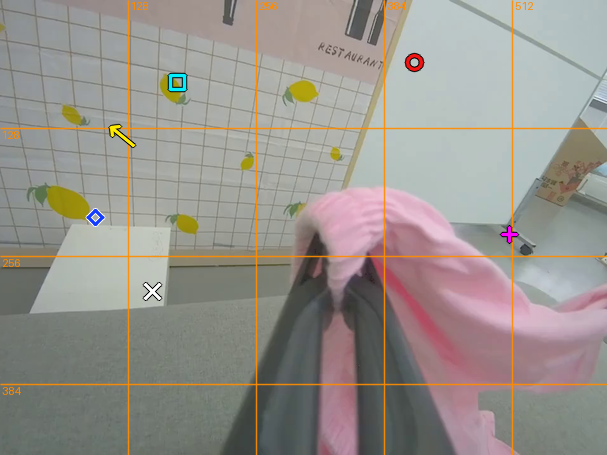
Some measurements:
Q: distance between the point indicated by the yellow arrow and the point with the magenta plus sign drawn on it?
About 1994 millimetres.
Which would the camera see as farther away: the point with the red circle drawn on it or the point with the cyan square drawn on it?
The point with the red circle drawn on it.
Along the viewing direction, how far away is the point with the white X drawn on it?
About 671 millimetres.
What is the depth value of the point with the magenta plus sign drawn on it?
About 1766 millimetres.
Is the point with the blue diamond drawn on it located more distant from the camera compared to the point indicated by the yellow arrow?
Yep.
